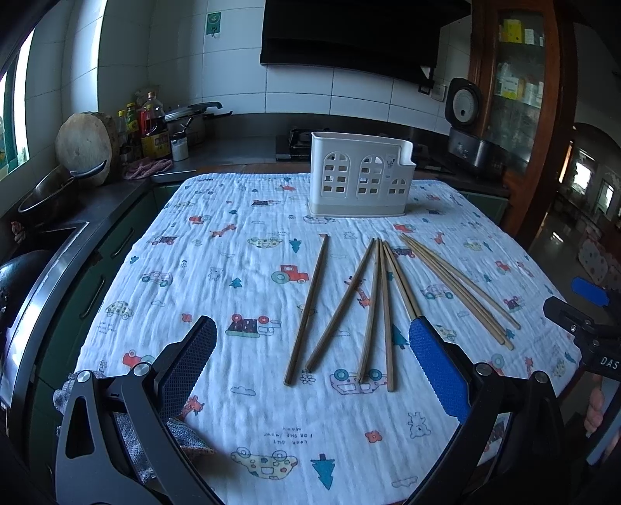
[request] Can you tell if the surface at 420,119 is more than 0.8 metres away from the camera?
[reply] yep
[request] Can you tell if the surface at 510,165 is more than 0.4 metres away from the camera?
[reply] yep
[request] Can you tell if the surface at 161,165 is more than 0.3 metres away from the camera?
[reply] yep
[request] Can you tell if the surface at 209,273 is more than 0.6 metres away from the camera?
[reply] nope
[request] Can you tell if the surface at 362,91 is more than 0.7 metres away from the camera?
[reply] yep
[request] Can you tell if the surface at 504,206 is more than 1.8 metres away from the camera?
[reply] nope
